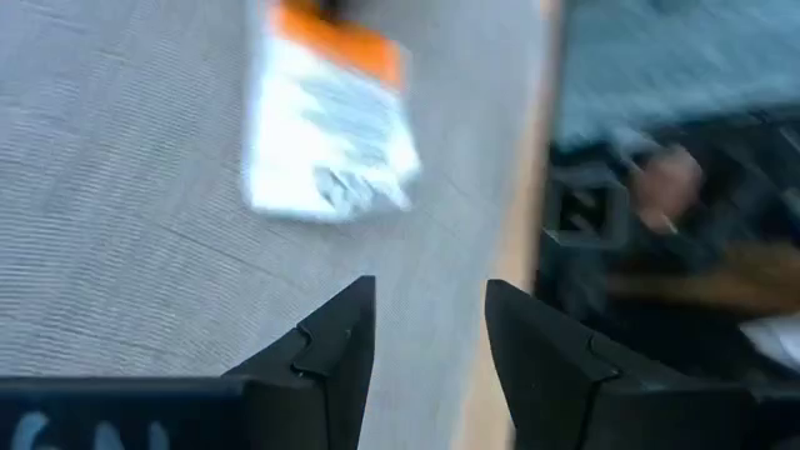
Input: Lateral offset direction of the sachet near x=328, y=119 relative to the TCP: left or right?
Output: Left
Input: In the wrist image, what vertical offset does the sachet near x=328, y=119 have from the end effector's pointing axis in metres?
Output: Up: 0.042 m
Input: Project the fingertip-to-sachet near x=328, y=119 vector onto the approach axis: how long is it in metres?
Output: 0.059 m
